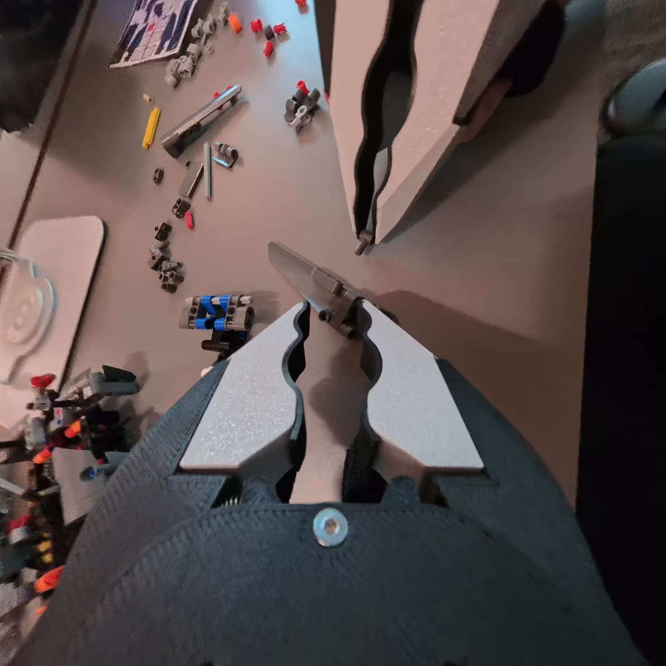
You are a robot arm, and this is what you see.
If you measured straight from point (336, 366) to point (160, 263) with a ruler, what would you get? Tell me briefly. ~18.2 cm
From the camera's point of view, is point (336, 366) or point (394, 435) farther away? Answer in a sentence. Point (336, 366) is further away.
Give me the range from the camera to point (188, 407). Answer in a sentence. The camera is 7.7 cm from point (188, 407).
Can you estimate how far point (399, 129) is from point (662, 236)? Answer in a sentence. I get 12.9 cm.
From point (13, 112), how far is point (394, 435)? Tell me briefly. 65.9 cm or so.
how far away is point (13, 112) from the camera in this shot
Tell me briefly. 39.3 cm or so.
